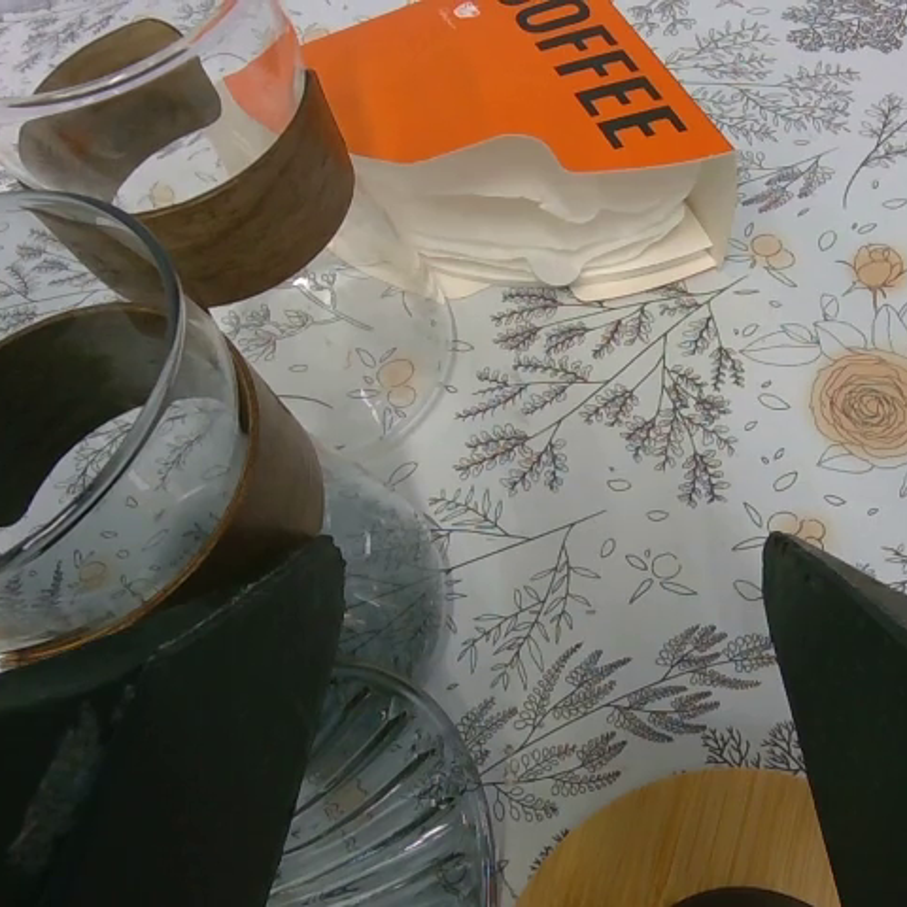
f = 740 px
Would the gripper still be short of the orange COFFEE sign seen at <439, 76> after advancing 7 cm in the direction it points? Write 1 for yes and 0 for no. 1
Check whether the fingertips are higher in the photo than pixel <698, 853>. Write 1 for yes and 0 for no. 1.
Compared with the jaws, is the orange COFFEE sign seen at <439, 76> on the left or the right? Left for the orange COFFEE sign seen at <439, 76>.
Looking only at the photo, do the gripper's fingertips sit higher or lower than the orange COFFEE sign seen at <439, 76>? In the photo, the gripper's fingertips appear lower than the orange COFFEE sign seen at <439, 76>.
